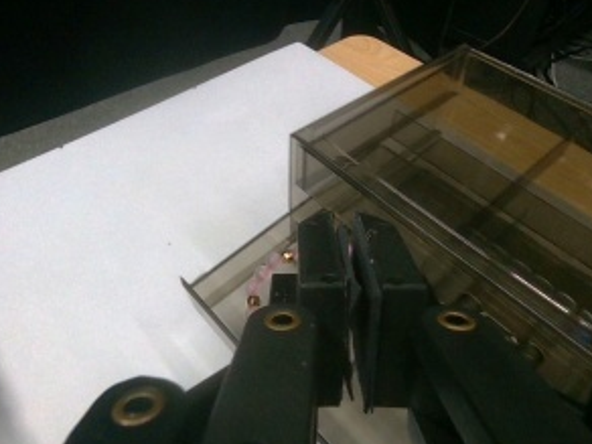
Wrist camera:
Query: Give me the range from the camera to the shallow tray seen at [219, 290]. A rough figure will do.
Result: About 9 inches.
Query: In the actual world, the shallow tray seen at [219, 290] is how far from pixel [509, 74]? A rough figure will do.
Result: About 8 inches.
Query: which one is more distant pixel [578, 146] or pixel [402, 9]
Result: Pixel [402, 9].
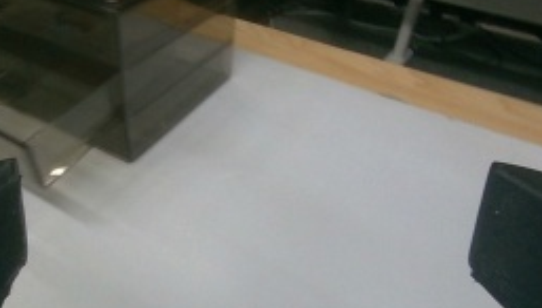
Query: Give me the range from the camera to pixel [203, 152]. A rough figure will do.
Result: About 12 inches.
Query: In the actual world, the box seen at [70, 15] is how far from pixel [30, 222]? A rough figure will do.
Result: About 5 inches.
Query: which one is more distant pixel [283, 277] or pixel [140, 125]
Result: Pixel [140, 125].
